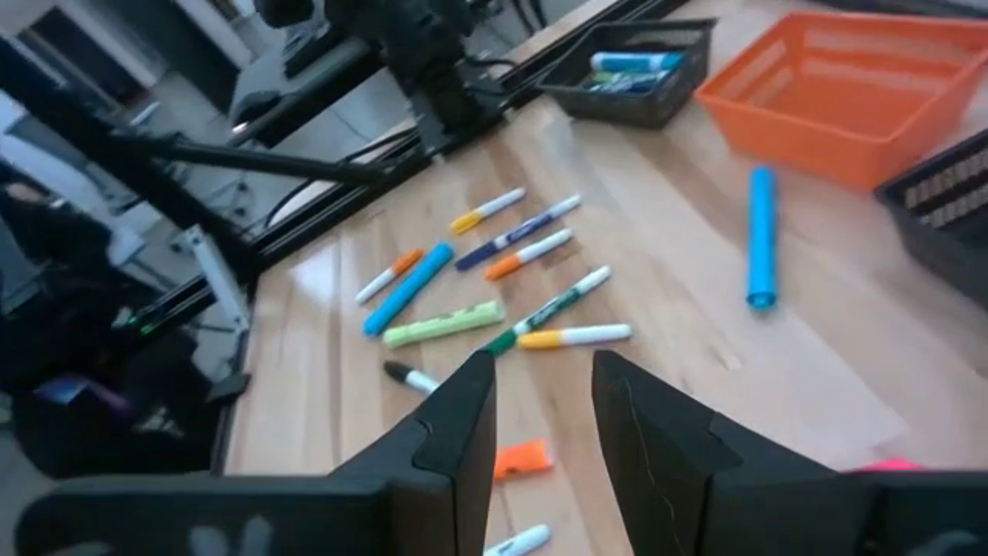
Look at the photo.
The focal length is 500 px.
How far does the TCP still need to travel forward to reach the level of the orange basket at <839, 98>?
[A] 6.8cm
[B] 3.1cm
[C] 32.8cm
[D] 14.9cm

C

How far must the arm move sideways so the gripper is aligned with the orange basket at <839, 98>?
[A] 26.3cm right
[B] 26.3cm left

A

